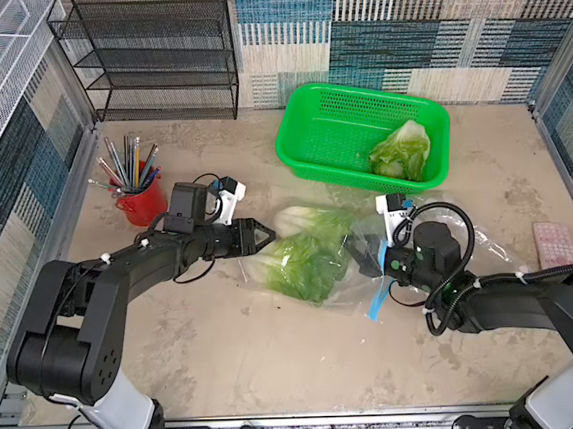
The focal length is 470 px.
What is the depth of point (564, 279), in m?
0.53
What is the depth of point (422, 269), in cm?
73.5
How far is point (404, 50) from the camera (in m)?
1.14
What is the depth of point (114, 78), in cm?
116.0
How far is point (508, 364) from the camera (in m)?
0.83
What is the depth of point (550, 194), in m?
1.07
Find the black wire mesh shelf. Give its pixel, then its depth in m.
(141, 49), 1.108 m
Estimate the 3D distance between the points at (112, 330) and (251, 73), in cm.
80.1
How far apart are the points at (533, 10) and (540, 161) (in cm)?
35.3
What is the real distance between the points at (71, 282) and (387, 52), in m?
0.88
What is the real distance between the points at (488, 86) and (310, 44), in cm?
48.8
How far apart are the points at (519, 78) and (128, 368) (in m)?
1.11
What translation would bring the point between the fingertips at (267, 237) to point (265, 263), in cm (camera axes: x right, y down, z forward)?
0.0, 3.8, -5.4
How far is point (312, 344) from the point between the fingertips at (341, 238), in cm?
19.6
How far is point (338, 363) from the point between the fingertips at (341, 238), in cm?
21.9
